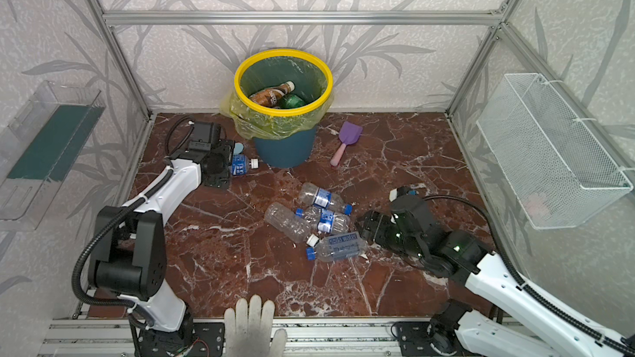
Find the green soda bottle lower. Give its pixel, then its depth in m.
(286, 102), 1.024 m
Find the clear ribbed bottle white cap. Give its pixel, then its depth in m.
(297, 228), 0.877 m
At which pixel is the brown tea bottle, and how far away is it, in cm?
(266, 98), 97.8 cm
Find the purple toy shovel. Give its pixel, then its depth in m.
(350, 133), 1.167 m
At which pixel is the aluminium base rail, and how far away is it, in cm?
(202, 340), 74.3 cm
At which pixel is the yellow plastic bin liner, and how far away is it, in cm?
(257, 127), 88.1 cm
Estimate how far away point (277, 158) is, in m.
1.099
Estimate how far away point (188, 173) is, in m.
0.616
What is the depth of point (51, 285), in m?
0.783
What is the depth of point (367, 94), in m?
1.237
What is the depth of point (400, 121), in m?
1.216
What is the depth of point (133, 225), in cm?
49.8
